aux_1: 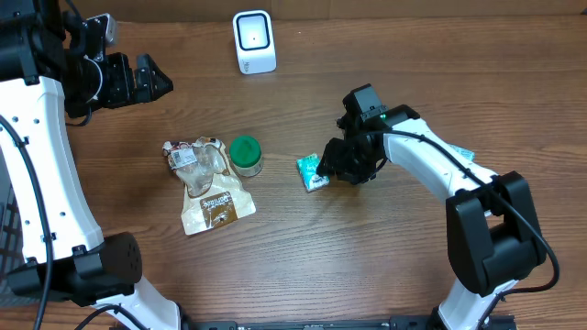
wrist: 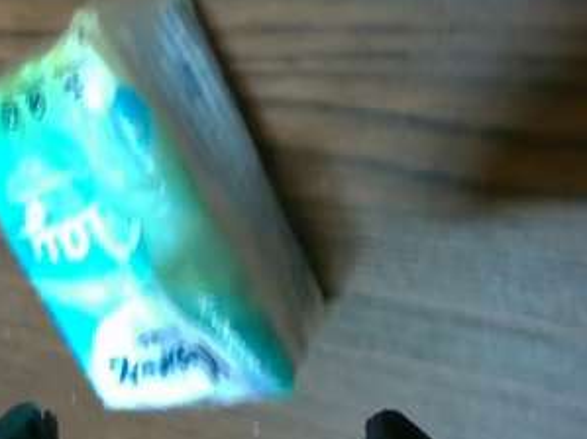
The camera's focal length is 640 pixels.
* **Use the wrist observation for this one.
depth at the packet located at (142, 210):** 104 millimeters
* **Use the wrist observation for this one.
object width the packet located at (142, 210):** 49 millimeters
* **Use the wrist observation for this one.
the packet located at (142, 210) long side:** 70 millimeters
